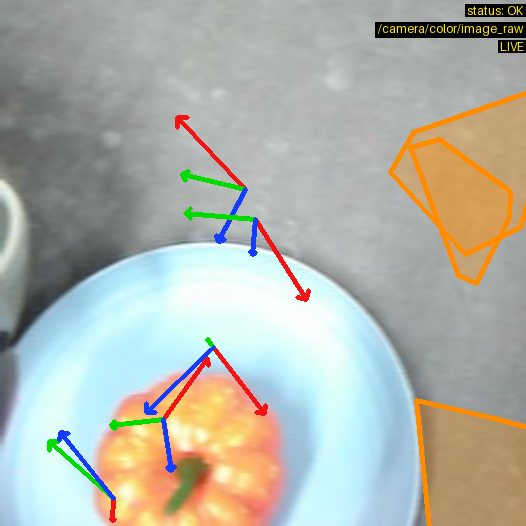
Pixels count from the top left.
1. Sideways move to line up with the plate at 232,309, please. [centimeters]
left by 2.3 cm
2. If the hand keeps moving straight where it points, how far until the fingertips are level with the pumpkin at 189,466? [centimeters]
11.9 cm
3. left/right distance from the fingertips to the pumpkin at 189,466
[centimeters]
left by 3.4 cm
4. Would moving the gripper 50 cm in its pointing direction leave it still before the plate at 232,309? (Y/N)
N
